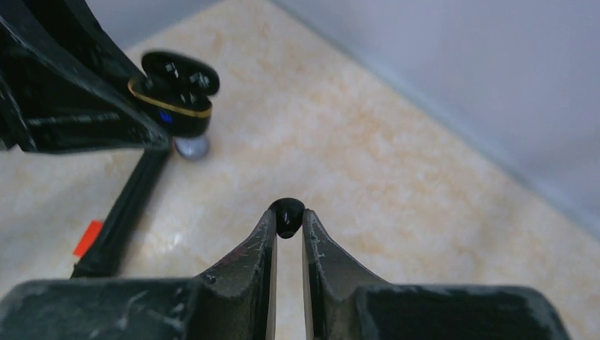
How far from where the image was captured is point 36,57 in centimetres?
16.7

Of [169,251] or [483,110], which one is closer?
[169,251]

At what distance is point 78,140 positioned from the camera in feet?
0.68

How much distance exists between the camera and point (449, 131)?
0.55 meters

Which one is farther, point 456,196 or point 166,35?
point 166,35

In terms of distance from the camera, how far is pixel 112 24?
62.0cm

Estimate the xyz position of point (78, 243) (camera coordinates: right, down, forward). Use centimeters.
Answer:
(-30.5, 10.1, 43.9)

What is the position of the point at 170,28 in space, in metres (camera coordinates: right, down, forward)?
(-0.260, -0.284, 0.648)

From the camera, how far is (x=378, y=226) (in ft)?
1.52

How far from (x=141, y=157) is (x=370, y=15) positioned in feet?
1.46

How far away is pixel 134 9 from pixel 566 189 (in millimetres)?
829

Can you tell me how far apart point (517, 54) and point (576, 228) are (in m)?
0.27

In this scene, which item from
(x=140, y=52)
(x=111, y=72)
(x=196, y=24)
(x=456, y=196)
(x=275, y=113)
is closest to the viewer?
(x=111, y=72)

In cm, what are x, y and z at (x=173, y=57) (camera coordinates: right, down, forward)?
(-8.0, -7.2, 20.6)

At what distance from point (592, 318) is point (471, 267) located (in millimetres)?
158

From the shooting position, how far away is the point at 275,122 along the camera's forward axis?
1.790 ft

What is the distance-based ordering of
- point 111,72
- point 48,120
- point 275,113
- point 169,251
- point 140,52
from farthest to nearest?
point 140,52 > point 275,113 > point 169,251 > point 111,72 > point 48,120

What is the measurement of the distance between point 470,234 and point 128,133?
0.45 metres

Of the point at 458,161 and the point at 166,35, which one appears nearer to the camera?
the point at 458,161

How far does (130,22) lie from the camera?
642 millimetres

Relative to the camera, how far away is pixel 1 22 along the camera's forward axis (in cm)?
15.4

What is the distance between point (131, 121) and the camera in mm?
203

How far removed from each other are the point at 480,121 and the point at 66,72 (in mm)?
559
